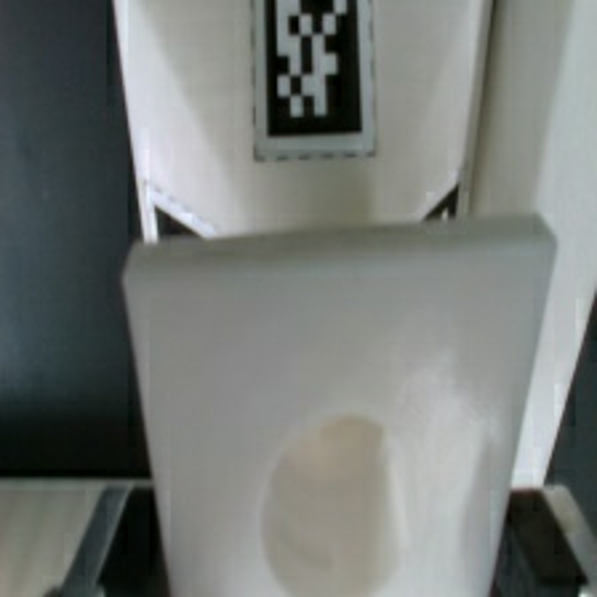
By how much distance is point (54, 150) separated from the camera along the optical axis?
11.1 centimetres

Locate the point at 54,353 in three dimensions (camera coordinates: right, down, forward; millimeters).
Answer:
(-75, 10, 128)

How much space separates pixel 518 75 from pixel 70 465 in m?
0.15

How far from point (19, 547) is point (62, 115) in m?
0.07

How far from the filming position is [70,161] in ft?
0.37

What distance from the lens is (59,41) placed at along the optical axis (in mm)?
103

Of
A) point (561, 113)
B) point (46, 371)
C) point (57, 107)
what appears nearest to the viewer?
point (561, 113)

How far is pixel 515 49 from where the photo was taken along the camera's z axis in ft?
0.31

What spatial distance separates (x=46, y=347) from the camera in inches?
5.02

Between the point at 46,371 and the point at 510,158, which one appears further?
the point at 46,371

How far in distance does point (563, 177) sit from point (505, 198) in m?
0.01

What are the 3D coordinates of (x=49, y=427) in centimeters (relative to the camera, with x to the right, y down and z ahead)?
(-8.2, 2.4, 13.6)

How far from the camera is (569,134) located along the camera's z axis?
0.09 metres

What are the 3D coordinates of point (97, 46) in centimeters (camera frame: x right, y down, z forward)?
(-5.1, -3.4, 10.5)

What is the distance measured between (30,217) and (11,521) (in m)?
0.06

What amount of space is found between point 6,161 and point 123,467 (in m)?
0.06

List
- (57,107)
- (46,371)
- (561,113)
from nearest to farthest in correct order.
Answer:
(561,113)
(57,107)
(46,371)

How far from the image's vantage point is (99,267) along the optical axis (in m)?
0.12

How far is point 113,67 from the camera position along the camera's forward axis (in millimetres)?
106

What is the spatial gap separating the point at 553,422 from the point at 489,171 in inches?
1.60

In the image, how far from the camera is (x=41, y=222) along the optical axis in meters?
0.12

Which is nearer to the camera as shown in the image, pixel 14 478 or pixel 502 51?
pixel 502 51

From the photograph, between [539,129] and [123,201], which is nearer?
[539,129]
